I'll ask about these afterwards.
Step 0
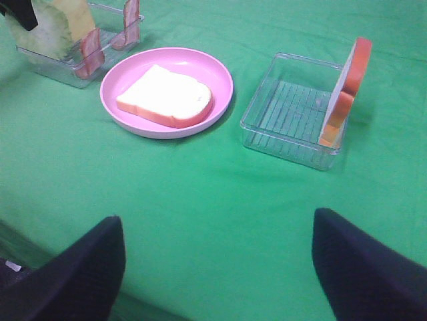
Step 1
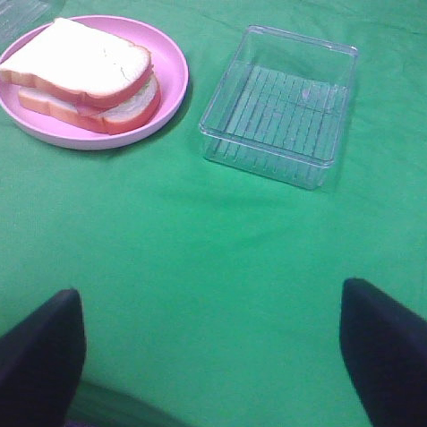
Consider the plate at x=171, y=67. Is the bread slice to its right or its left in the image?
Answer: Left
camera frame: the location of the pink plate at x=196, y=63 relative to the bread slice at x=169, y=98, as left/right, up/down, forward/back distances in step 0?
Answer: Right 3.6 cm, up 7.4 cm, forward 8.5 cm
